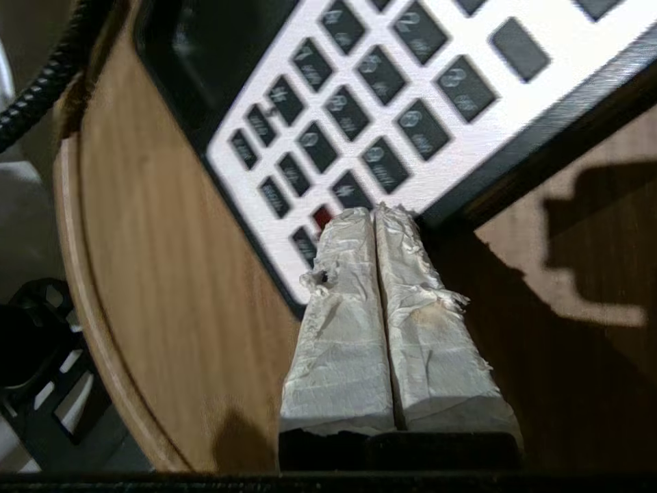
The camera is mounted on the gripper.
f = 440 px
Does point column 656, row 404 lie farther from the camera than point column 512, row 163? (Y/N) Y.
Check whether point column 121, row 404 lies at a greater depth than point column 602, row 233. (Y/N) Y.
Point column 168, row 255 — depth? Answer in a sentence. The estimated depth of point column 168, row 255 from the camera is 9.6 inches.
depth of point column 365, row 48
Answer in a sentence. Along the camera's viewing axis, point column 365, row 48 is 5.1 inches out.
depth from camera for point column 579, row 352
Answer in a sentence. Judging by eye, point column 579, row 352 is 5.9 inches from the camera.
